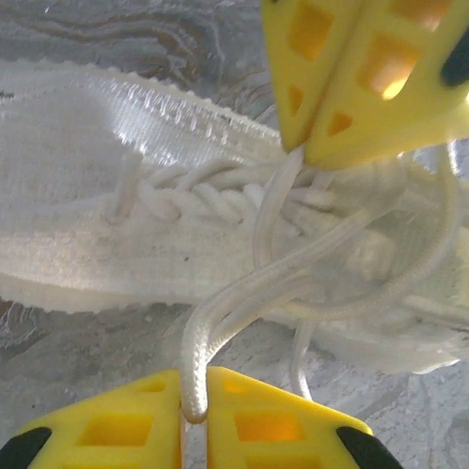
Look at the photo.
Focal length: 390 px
Query: Relative to the gripper's current aim, how far over and up or down is the shoe at x=68, y=187 (inches)? Tell me briefly.
Result: Slide 1.7 inches to the left and 1.2 inches up.
Query: Tell me whether the jaws would still fall short of the shoe at x=68, y=187 once pushed 1.8 inches along their axis.
Result: yes
